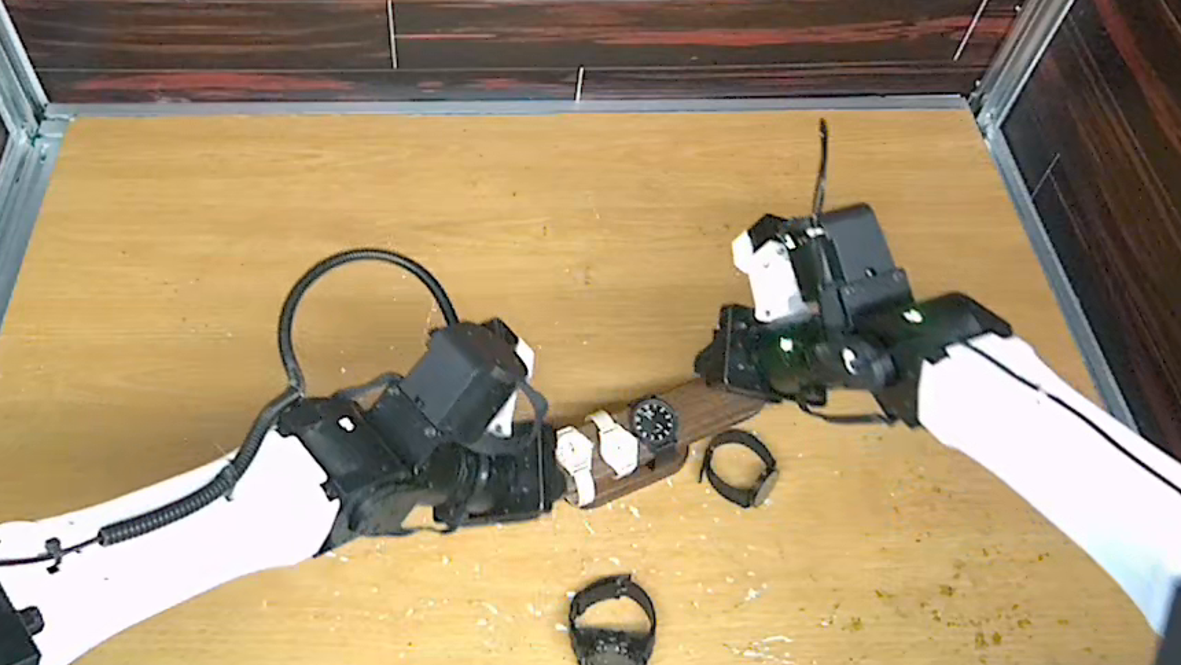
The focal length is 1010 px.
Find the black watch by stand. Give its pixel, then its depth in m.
(707, 470), 0.923 m
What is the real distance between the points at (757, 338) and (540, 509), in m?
0.216
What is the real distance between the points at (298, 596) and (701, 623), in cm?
34.3
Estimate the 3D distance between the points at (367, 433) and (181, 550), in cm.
14.4
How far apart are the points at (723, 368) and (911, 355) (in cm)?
17.8
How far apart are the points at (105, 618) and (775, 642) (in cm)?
59.6
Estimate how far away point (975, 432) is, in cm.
56.9
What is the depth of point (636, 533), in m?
0.899
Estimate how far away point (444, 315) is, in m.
0.778
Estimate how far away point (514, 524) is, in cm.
70.2
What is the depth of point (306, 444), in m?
0.580
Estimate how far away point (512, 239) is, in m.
1.106
